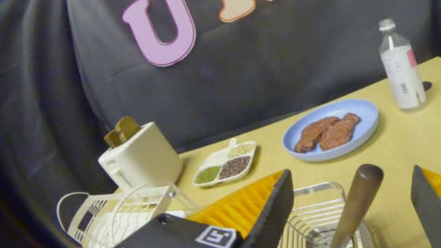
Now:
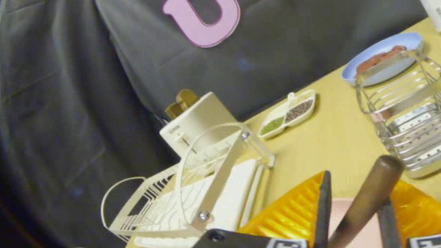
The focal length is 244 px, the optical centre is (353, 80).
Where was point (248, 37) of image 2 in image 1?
[200, 64]
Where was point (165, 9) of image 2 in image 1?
[124, 17]
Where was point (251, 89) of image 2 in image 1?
[198, 116]
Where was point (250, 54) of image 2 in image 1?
[200, 83]
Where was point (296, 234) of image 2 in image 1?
on the gripper
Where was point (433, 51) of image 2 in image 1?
[387, 130]
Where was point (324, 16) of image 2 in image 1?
[282, 54]
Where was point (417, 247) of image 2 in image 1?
on the gripper
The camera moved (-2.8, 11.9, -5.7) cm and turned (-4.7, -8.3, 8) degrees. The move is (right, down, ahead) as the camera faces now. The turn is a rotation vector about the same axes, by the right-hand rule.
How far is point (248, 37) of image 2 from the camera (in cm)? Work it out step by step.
In image 1: (200, 64)
Lens distortion: too large to triangulate
Depth ≈ 79.1 cm
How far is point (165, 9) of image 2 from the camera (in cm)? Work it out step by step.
In image 1: (124, 17)
Lens distortion: too large to triangulate
Depth ≈ 70.6 cm
